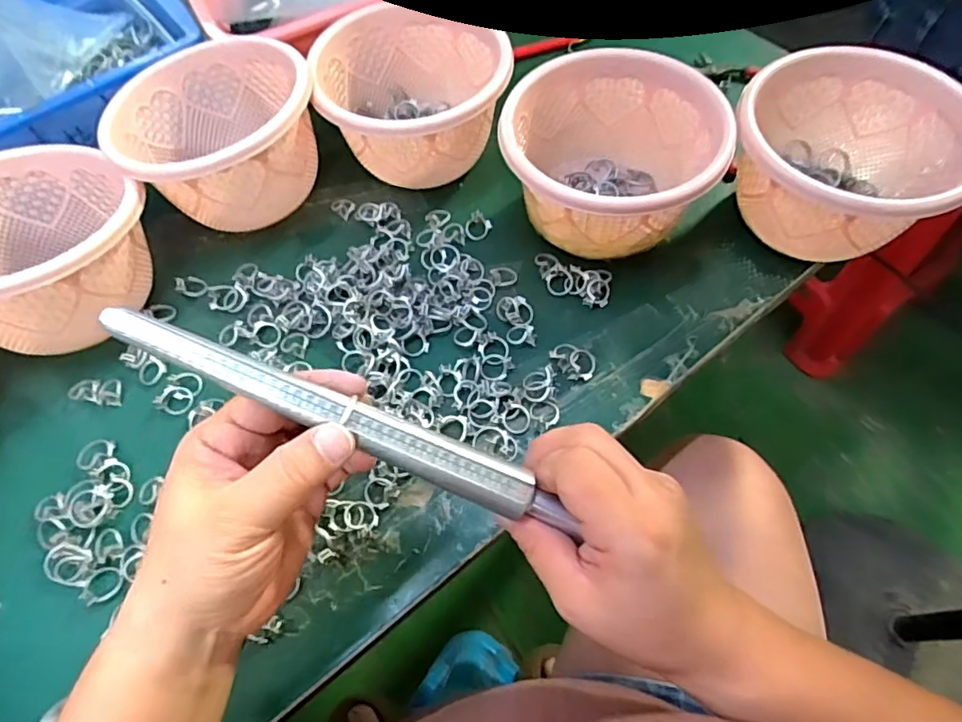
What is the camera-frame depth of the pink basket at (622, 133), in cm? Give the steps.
Opposite edges: (498, 143), (736, 143)
Physical size across the line of sight ≈ 17.1 cm
Size in pixels = 736 - 498 = 238 px
Focal length ≈ 570 px
Distance from the camera = focal length * physical size / size in pixels = 570 * 17.1 / 238 = 41.0 cm
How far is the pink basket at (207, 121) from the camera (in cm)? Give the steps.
Opposite edges: (97, 138), (316, 138)
Physical size across the line of sight ≈ 16.6 cm
Size in pixels = 316 - 97 = 219 px
Distance from the camera = focal length * physical size / size in pixels = 570 * 16.6 / 219 = 43.2 cm
